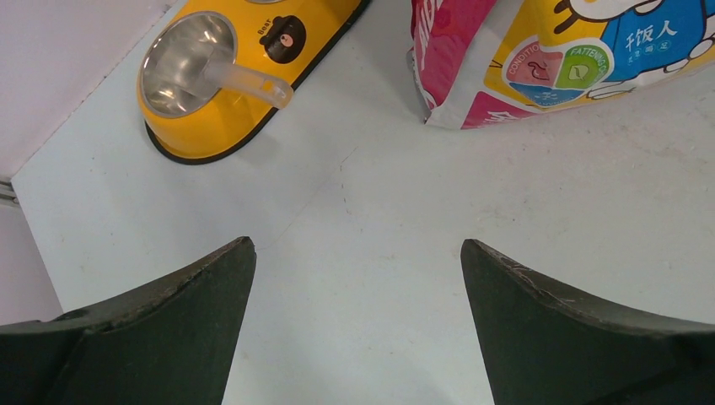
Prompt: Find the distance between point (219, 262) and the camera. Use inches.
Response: 5 inches

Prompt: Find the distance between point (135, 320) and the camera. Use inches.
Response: 3 inches

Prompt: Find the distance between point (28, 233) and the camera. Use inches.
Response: 21 inches

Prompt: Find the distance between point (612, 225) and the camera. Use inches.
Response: 11 inches

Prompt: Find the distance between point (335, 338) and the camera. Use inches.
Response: 13 inches

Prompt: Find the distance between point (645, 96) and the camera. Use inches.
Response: 12 inches

